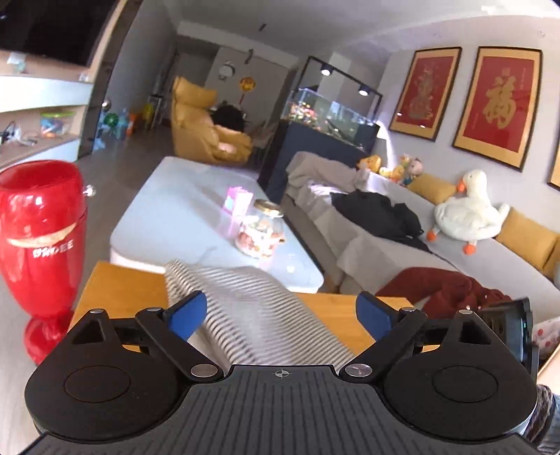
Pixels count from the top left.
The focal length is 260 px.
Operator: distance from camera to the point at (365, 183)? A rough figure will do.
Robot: about 2.3m
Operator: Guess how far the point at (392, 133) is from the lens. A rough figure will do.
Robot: about 2.4m
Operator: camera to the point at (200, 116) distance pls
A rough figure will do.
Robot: about 2.3m
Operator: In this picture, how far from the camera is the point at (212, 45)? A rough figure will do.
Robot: about 4.5m
